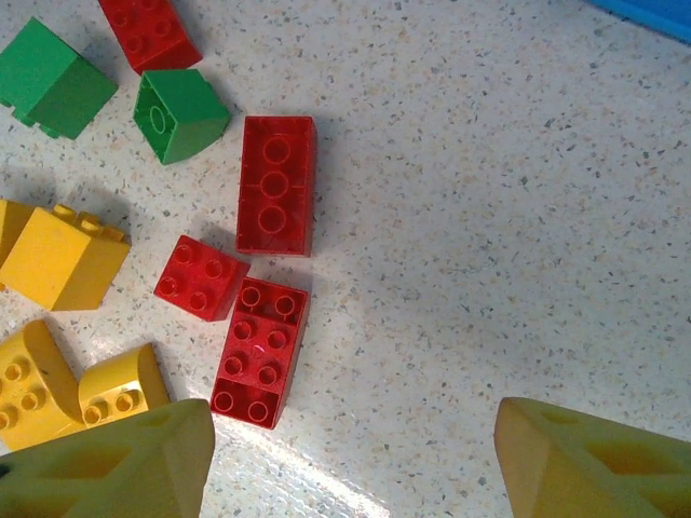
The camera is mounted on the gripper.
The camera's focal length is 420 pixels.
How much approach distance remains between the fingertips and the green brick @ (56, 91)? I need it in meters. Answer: 0.148
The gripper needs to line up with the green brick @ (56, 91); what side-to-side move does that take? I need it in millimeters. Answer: left: 141
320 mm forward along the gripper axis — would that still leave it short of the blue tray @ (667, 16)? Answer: Nope
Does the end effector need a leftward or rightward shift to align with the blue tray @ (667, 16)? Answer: right
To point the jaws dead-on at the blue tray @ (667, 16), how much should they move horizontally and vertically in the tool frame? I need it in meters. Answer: right: 0.135, up: 0.087
